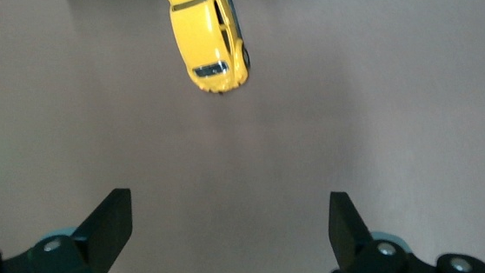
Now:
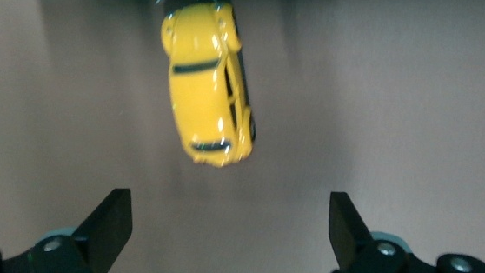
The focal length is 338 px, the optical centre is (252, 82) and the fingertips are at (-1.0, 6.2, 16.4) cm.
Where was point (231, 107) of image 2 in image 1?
[223, 32]
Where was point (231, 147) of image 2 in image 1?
[228, 69]
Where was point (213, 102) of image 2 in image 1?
[207, 29]
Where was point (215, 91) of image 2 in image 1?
[208, 20]
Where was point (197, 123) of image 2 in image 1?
[196, 50]
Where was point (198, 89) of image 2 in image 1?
[193, 21]
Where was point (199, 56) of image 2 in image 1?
out of view
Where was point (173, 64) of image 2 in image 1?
[172, 5]
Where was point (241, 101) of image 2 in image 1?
[232, 31]
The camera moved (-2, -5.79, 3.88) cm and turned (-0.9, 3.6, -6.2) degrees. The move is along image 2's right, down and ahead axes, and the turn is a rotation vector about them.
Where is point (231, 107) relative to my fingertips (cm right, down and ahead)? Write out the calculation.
Same point in image 1: (223, 32)
Lens distortion: small
Corrected for the turn = (223, 32) rotated by (0.9, -3.6, 6.2) degrees = (207, 22)
Shift in y = 22 - 107 = -85 px
Pixels from centre = 22 - 82 = -60 px
Depth = (focal length * move down - pixels from centre * move ahead) / shift = (338 * (-5.79) - (-60) * 3.88) / (-85) = (-1957.02 - (-232.8)) / (-85) = -1724.22 / (-85) = 20.3 cm
Right of the camera = (x - centre x) * depth / focal length = (231 - 252) * 20.3 / 338 = -1.3 cm
Down from the camera = (y - centre y) * depth / focal length = (107 - 82) * 20.3 / 338 = 1.5 cm
From the fingertips = (right, down, depth) - fingertips = (-1.3, 1.5, 20.3) - (-1.0, 6.2, 16.4) = (-0.3, -4.7, 3.9) cm
Between the fingers? no
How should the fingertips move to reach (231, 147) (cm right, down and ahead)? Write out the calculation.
Same point in image 1: (228, 69)
Lens distortion: small
Corrected for the turn = (228, 69) rotated by (0.9, -3.6, 6.2) degrees = (208, 60)
Shift in y = 60 - 147 = -87 px
Pixels from centre = 60 - 82 = -22 px
Depth = (focal length * move down - pixels from centre * move ahead) / shift = (338 * (-5.79) - (-22) * 3.88) / (-87) = (-1957.02 - (-85.36)) / (-87) = -1871.66 / (-87) = 21.5 cm
Right of the camera = (x - centre x) * depth / focal length = (231 - 252) * 21.5 / 338 = -1.3 cm
Down from the camera = (y - centre y) * depth / focal length = (147 - 82) * 21.5 / 338 = 4.1 cm
From the fingertips = (right, down, depth) - fingertips = (-1.3, 4.1, 21.5) - (-1.0, 6.2, 16.4) = (-0.3, -2.1, 5.1) cm
Between the fingers? no
